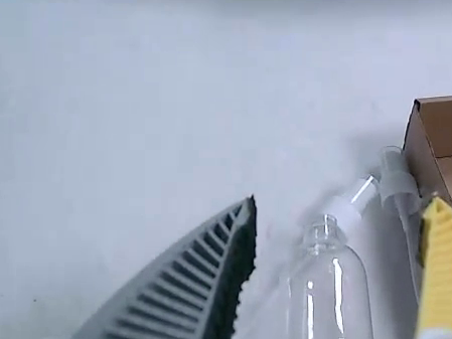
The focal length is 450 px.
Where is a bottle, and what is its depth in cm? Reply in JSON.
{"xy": [328, 309], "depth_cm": 24.3}
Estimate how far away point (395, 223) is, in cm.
28.2
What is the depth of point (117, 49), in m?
0.428
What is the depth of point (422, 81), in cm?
36.7
